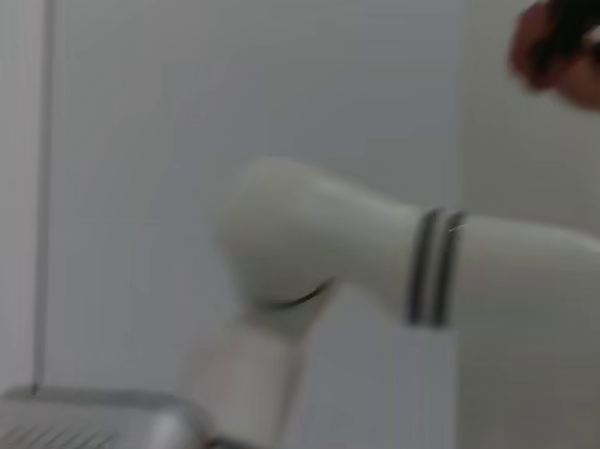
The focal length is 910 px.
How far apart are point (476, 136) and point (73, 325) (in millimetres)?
1100

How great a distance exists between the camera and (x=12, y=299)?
2.593 feet

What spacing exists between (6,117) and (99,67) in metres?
0.112

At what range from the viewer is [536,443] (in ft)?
5.044

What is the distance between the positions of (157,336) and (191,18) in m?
0.296

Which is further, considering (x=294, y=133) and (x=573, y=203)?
(x=573, y=203)

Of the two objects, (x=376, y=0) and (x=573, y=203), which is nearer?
(x=376, y=0)

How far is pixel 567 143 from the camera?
67.29 inches

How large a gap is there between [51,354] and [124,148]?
0.199 metres

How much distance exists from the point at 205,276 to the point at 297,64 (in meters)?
0.213

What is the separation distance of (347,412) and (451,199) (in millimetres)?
216

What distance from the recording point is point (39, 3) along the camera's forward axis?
840 mm

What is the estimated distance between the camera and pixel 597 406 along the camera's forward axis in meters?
1.563

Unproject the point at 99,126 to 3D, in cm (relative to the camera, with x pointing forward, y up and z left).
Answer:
(86.0, 9.1, 18.5)

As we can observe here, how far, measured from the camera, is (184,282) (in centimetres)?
84.2

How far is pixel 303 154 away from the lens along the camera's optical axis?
83.6cm

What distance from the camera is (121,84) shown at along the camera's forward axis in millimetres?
860

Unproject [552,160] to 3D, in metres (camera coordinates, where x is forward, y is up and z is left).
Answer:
(1.709, 0.123, -0.481)

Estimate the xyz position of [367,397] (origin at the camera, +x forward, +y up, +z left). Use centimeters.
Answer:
(81.9, -15.7, -6.1)

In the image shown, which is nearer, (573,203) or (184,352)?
(184,352)

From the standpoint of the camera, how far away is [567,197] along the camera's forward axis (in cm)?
169.0
